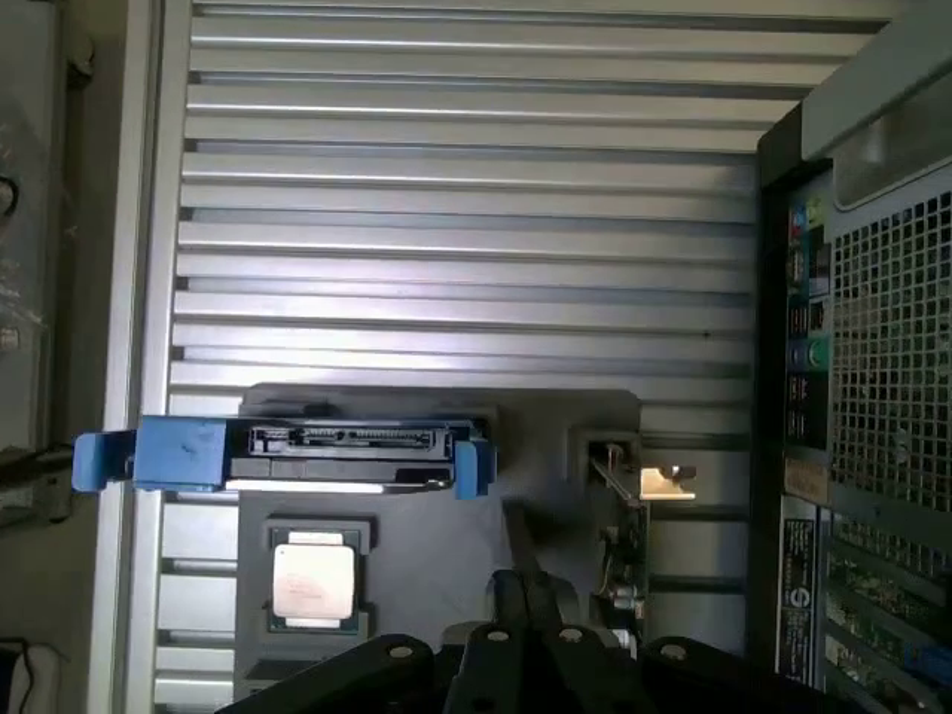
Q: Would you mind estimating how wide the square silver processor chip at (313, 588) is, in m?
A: 0.04m
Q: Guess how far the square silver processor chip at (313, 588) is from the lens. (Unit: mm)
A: 304mm
